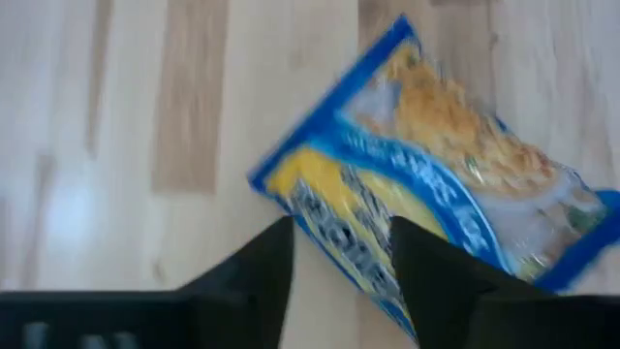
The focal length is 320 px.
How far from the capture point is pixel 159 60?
0.217m

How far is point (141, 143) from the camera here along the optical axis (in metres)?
0.207

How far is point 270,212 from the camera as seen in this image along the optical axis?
0.183 metres

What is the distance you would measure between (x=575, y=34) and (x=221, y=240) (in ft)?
0.760

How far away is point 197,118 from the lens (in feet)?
0.667

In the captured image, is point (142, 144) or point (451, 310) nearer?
point (451, 310)

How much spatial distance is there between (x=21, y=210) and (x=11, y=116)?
7.4 centimetres

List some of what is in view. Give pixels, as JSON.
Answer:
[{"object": "blue-yellow noodle packet", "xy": [441, 198]}]

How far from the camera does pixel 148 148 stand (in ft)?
0.673

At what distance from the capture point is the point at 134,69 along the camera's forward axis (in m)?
0.220

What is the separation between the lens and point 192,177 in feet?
0.643

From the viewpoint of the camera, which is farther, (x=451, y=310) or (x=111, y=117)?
(x=111, y=117)

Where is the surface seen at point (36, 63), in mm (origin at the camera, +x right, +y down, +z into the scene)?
(-214, -86, 237)

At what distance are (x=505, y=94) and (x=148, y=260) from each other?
22.9cm

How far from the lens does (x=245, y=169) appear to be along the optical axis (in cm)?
19.1

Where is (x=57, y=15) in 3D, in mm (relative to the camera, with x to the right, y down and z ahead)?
(-202, -125, 243)

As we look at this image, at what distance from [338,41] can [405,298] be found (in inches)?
6.30

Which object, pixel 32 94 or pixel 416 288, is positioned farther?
pixel 32 94
